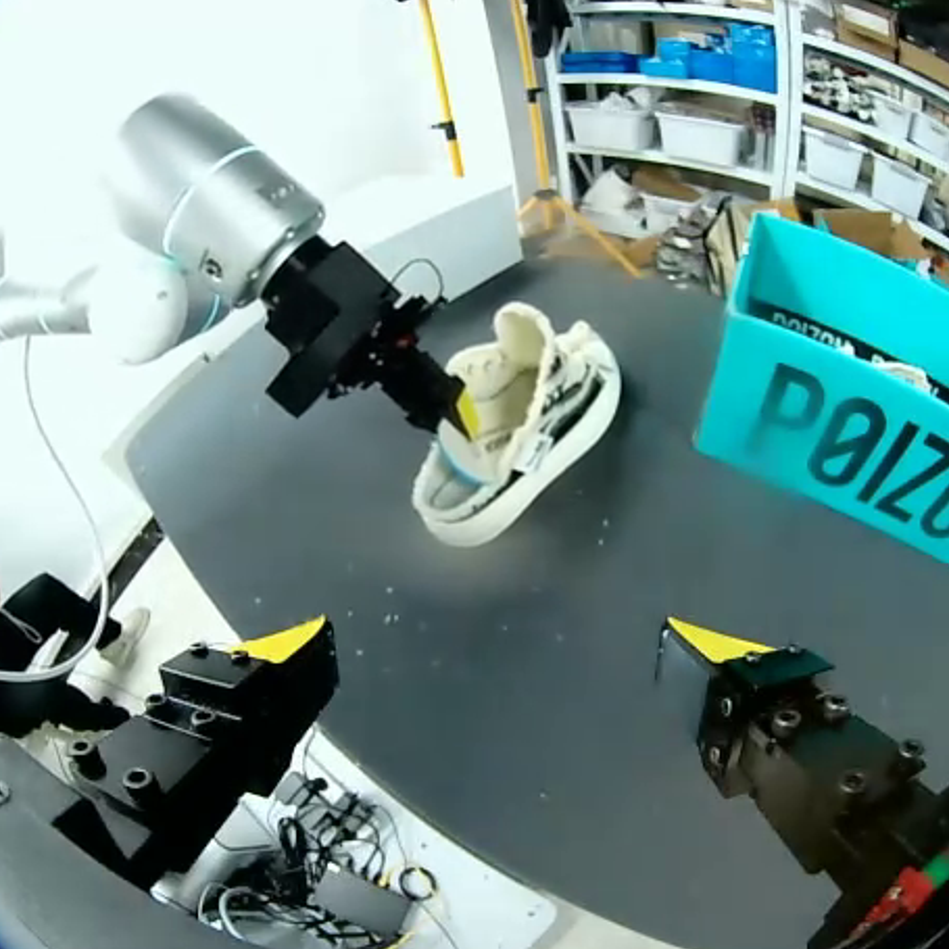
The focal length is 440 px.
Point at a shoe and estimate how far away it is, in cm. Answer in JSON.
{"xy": [547, 391], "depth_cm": 33.7}
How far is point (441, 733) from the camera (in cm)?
27.4
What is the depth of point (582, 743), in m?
0.257
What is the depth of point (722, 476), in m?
0.370
